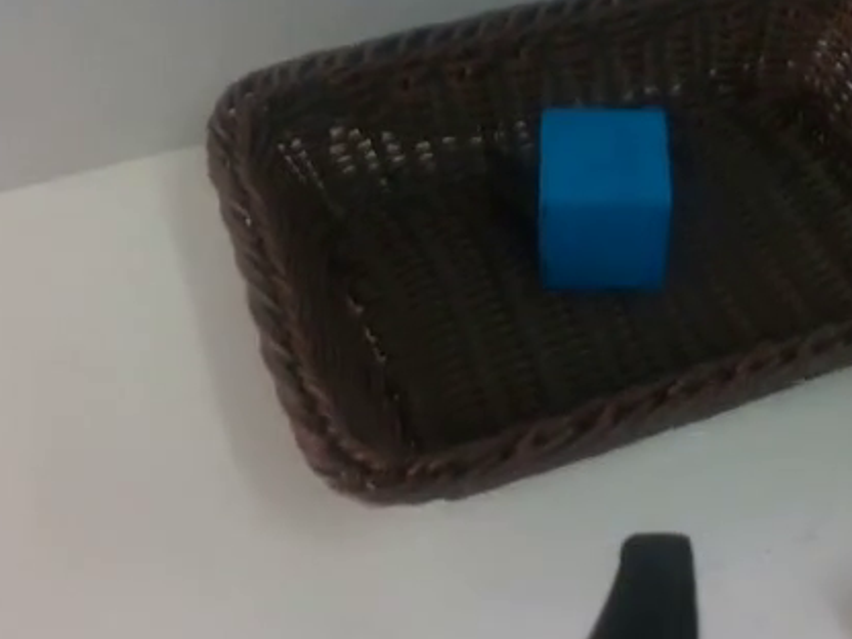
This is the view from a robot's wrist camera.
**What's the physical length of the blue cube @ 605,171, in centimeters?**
7.0 cm

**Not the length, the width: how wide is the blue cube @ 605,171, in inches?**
1.9 in

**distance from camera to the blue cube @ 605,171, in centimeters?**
46.7 cm

